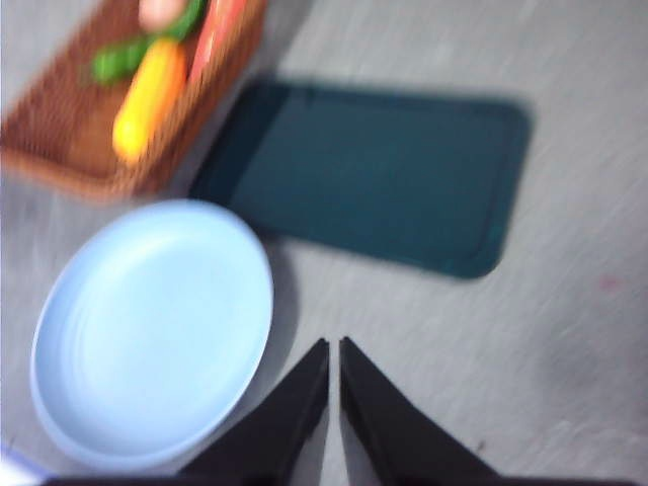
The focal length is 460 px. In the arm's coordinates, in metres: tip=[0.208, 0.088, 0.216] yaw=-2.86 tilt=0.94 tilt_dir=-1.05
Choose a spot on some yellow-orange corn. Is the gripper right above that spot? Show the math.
Yellow-orange corn: pixel (160, 78)
Going straight down, the gripper lands at: (424, 440)
Offset right in the picture ≈ -0.211 m
Offset up in the picture ≈ 0.315 m
Picture right, in the arm's axes = (cos(yaw), sin(yaw)) = (cos(-2.86), sin(-2.86)) = (-0.961, -0.278)
Picture up, in the arm's axes = (-sin(yaw), cos(yaw)) = (0.278, -0.961)
Move = offset right · picture right + offset up · picture up = -0.211 · (-0.961, -0.278) + 0.315 · (0.278, -0.961) = (0.290, -0.244) m
Target = tip + move = (0.208, 0.088) + (0.290, -0.244) = (0.498, -0.156) m
Length of the move = √(0.290² + (-0.244)²) = 0.379 m
Lined up (within 0.02 m)? 0.379 ≥ 0.02, so no
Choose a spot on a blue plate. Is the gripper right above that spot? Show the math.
Blue plate: pixel (154, 326)
Going straight down, the gripper lands at: (424, 440)
Offset right in the picture ≈ -0.205 m
Offset up in the picture ≈ 0.088 m
Picture right, in the arm's axes = (cos(yaw), sin(yaw)) = (cos(-2.86), sin(-2.86)) = (-0.961, -0.278)
Picture up, in the arm's axes = (-sin(yaw), cos(yaw)) = (0.278, -0.961)
Move = offset right · picture right + offset up · picture up = -0.205 · (-0.961, -0.278) + 0.088 · (0.278, -0.961) = (0.221, -0.028) m
Target = tip + move = (0.208, 0.088) + (0.221, -0.028) = (0.429, 0.060) m
Length of the move = √(0.221² + (-0.028)²) = 0.223 m
Lined up (within 0.02 m)? 0.223 ≥ 0.02, so no
